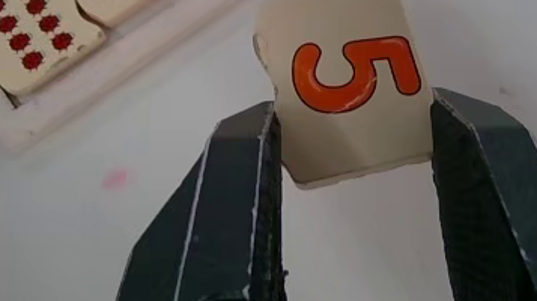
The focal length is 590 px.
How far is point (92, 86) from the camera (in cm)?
14.7
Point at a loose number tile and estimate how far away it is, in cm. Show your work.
Position in the image: (348, 77)
Endpoints: (275, 98), (420, 62)
Size in the image = sqrt((420 - 275)**2 + (98 - 62)**2) = 149 px
True size ~ 2.5 cm
Depth = focal length * true size / size in the image = 590 * 2.5 / 149 = 9.9 cm
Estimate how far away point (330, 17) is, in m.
0.105
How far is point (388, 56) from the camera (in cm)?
10.0
